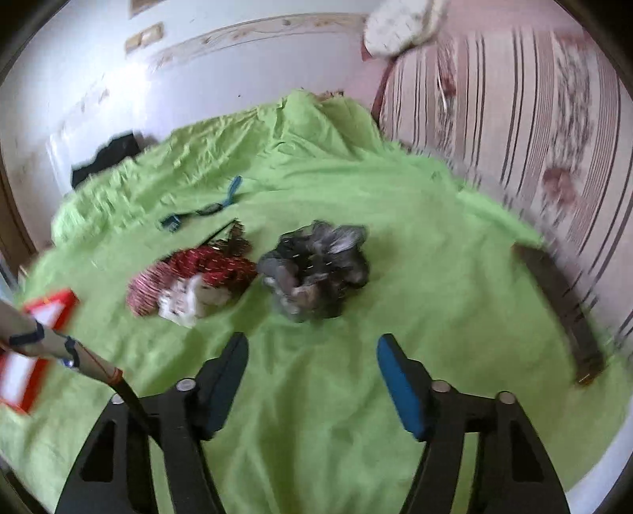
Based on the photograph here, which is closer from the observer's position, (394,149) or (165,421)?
(165,421)

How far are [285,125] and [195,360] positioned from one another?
1.733 feet

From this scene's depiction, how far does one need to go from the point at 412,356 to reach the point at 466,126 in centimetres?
37.1

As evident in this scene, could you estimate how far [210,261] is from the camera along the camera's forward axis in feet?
0.74

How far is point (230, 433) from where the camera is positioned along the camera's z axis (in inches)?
4.95

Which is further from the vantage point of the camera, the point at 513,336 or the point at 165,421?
the point at 513,336

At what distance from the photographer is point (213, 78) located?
64.6 cm

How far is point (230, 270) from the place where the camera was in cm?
22.1

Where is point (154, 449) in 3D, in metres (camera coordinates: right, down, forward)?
(-0.125, 0.145, 0.109)

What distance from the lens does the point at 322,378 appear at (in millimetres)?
155

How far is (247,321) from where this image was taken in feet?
0.70

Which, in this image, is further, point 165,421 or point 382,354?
point 382,354

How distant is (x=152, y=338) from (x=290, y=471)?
204 mm

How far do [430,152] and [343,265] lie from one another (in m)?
0.37

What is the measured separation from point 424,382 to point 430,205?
30.8 cm

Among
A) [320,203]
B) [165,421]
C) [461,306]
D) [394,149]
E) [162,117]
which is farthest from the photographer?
[162,117]

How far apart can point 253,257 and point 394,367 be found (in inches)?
9.78

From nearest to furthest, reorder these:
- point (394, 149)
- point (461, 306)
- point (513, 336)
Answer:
point (513, 336)
point (461, 306)
point (394, 149)

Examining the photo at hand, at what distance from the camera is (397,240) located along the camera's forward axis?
27.7cm

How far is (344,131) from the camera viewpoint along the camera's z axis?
52.8cm

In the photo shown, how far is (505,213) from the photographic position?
0.813 feet

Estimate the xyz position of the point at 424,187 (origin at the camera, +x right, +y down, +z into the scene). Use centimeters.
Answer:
(18.0, -11.9, 36.8)

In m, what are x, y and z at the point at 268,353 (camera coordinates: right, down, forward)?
(-0.039, 0.078, 0.183)
